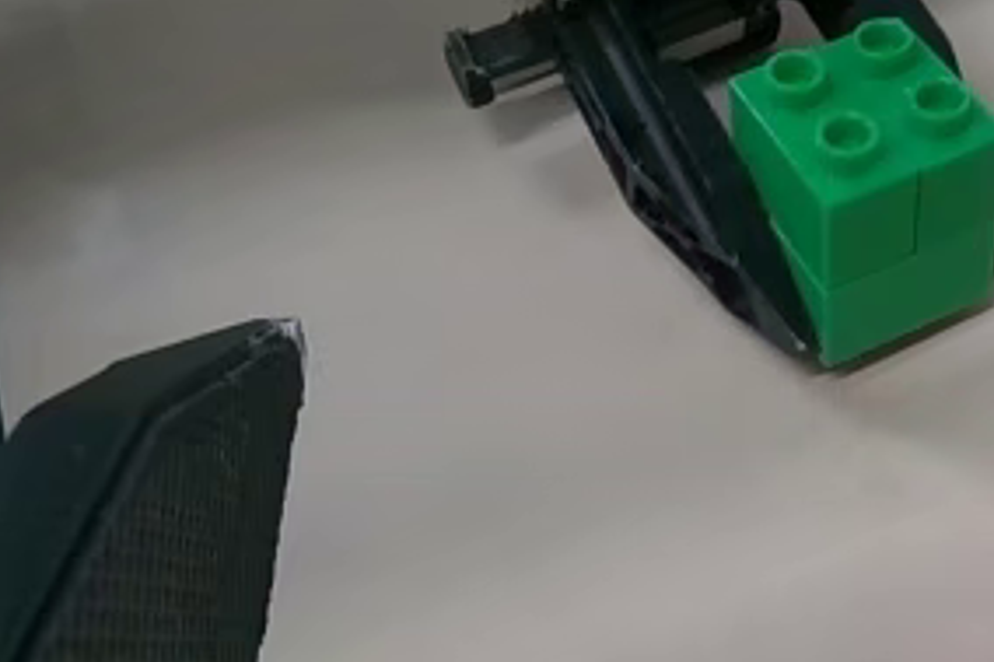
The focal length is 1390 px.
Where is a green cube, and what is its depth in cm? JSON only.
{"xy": [869, 152], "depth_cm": 19.5}
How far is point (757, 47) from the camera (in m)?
0.26
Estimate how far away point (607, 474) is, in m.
0.21
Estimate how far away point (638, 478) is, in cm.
21.4
